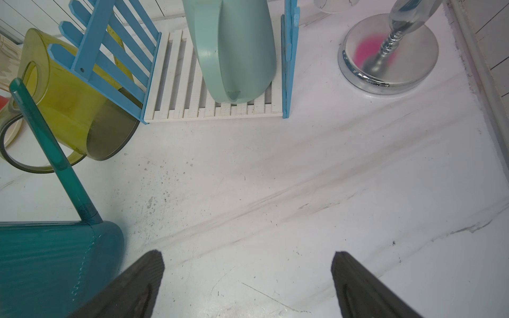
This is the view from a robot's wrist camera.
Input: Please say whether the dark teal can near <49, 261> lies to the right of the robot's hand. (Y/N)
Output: N.
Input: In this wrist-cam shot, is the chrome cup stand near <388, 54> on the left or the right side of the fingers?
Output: Pretty sure it's right.
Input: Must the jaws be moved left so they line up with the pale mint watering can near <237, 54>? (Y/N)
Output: Y.
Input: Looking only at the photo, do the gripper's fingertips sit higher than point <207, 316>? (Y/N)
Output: Y.
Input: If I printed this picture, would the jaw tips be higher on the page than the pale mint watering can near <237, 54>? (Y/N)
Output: N.
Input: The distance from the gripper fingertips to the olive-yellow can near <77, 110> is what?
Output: About 39 cm.
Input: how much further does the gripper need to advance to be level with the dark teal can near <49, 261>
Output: Looks like 7 cm.
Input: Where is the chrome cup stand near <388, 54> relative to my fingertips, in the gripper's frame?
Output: Go 23 cm right, 10 cm up and 28 cm forward.
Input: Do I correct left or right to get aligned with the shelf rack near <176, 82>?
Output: Pretty sure it's left.
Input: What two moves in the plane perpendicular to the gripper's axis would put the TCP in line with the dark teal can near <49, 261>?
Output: Aligning the claw with the dark teal can near <49, 261> in the gripper's frame takes 24 cm left and 11 cm down.
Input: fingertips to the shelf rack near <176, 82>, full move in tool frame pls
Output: The TCP reaches the shelf rack near <176, 82> after a tool-frame translation of 16 cm left, 5 cm up and 34 cm forward.
